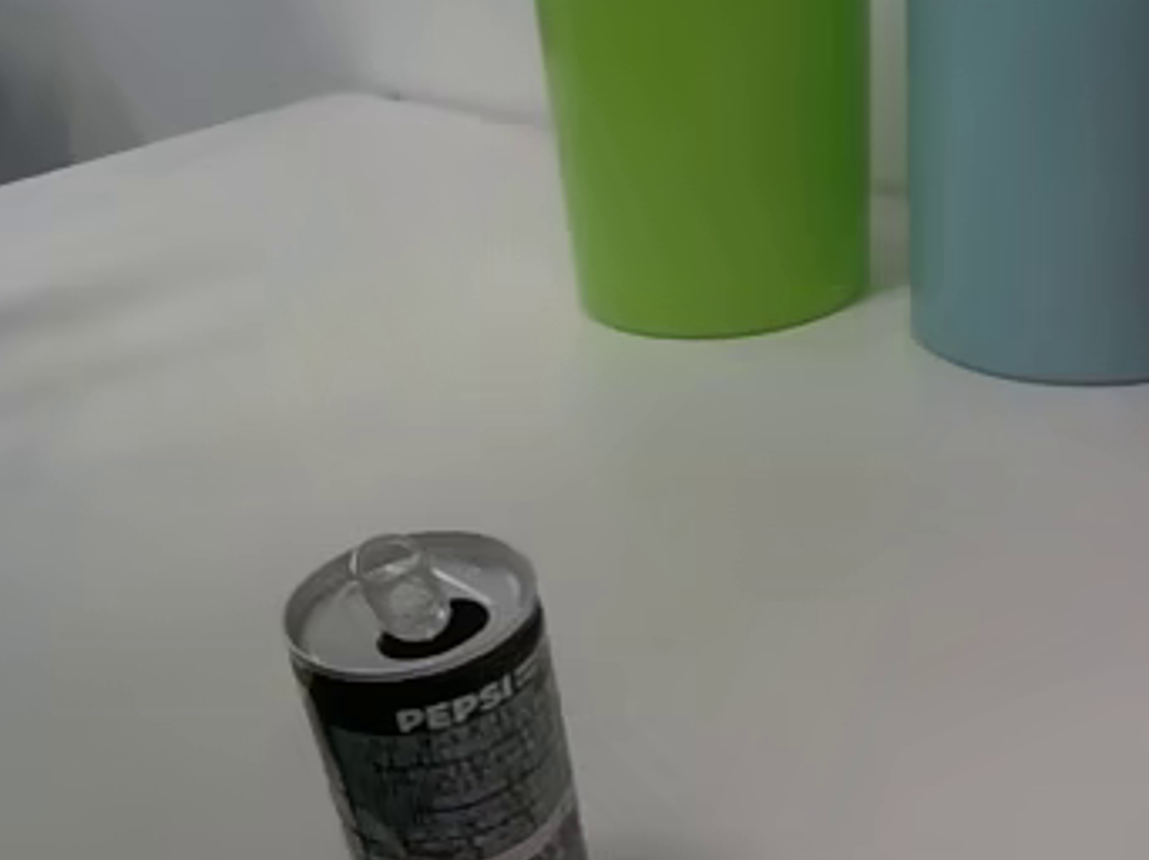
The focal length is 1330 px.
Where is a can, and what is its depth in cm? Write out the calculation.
Location: (448, 784)
Edges: (335, 801), (568, 749)
Apparent size = √((568 − 335)² + (801 − 749)²) = 239 px
Actual size ≈ 5.0 cm
Depth = focal length × actual size / apparent size = 1330 × 5.0 / 239 = 27.8 cm
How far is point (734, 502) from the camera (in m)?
0.496
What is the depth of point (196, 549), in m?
0.509
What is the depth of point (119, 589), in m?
0.490
